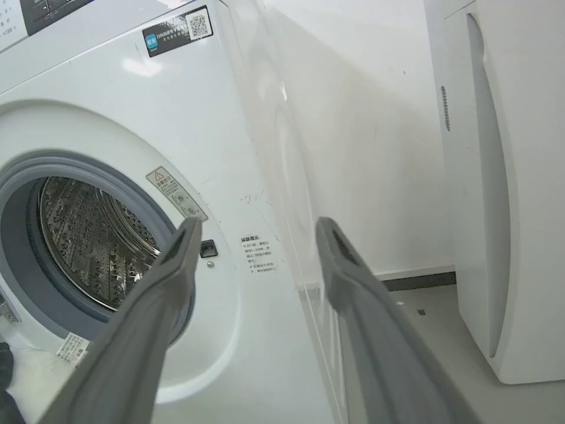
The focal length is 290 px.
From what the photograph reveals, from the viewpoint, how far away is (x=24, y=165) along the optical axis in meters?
0.339

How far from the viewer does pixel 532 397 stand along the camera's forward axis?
56.7 centimetres

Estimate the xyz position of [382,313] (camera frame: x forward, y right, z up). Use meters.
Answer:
(0.077, 0.026, -0.026)

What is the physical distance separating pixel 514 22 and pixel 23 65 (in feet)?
1.893

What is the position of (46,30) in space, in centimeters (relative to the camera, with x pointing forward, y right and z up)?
(26.8, -24.6, 19.0)

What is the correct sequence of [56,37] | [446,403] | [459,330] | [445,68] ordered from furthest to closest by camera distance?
[459,330], [445,68], [56,37], [446,403]

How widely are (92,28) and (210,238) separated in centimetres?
25.1

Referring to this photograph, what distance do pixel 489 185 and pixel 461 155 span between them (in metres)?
0.076

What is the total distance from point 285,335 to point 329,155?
0.534m

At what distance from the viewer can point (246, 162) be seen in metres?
0.288

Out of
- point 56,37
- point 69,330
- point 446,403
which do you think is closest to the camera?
point 446,403

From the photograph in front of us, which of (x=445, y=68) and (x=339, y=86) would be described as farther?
(x=339, y=86)

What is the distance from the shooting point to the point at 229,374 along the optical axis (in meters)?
0.403

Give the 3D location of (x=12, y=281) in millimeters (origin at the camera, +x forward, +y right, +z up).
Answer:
(422, -441, -114)

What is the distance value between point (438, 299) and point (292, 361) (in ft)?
2.085

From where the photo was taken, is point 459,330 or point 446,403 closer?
point 446,403

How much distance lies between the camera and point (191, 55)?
0.843 ft

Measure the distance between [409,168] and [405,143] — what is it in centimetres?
6.6

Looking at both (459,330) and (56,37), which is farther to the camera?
(459,330)

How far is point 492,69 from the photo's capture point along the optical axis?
389 millimetres

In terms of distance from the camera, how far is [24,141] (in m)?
0.327

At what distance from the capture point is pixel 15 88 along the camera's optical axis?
0.956ft

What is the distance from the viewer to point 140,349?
0.197ft
